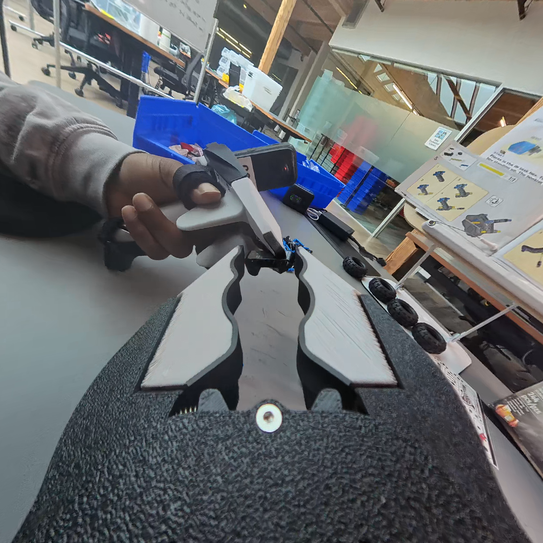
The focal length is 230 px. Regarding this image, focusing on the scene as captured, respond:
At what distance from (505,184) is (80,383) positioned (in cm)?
58.9

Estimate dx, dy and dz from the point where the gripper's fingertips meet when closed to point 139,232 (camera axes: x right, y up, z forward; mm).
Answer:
(-108, 18, 34)

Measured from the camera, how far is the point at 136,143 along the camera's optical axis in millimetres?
373

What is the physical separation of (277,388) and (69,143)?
0.275 m

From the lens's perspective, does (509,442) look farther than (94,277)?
Yes

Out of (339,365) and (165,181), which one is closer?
(339,365)

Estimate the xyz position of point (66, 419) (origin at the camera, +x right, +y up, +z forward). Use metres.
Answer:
(-0.118, -0.085, 0.131)

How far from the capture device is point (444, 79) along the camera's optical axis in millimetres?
3660

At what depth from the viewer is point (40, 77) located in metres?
2.161

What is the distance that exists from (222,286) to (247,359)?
0.141m

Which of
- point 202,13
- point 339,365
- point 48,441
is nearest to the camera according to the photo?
point 339,365

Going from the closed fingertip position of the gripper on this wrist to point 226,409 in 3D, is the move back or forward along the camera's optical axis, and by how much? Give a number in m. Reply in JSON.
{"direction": "back", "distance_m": 0.096}

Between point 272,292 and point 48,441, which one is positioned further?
point 272,292

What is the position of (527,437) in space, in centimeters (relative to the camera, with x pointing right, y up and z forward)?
(34.4, -22.3, 30.6)

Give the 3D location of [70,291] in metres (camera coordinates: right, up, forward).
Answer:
(-0.163, -0.016, 0.185)

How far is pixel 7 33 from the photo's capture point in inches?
100.94

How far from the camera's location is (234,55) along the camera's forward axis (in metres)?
4.458

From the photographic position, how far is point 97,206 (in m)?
0.204

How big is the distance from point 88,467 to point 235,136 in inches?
27.11

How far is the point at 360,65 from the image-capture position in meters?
4.775

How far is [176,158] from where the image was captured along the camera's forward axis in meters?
0.373

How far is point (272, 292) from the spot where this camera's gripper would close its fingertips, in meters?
0.167

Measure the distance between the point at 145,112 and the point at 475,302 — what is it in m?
1.887

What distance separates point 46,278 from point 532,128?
2.279 ft

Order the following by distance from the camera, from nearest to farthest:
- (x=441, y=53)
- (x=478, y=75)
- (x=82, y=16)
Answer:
(x=82, y=16) → (x=478, y=75) → (x=441, y=53)

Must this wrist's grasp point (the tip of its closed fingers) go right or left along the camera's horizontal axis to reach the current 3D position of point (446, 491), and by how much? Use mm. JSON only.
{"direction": "right", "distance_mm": 32}

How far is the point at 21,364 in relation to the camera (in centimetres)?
13.9
